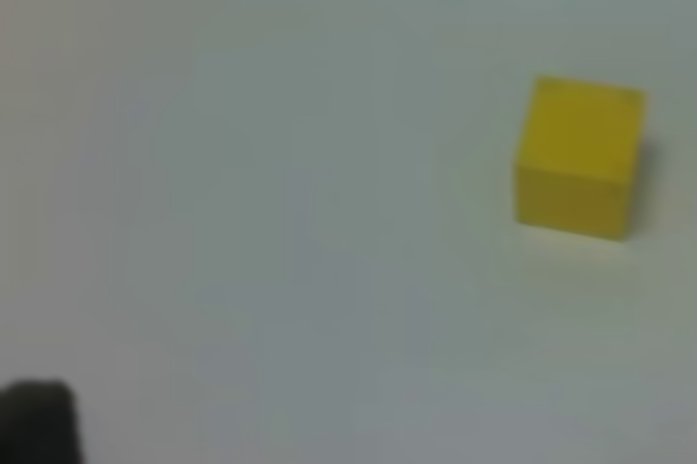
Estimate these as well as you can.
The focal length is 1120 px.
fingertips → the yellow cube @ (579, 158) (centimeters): 27
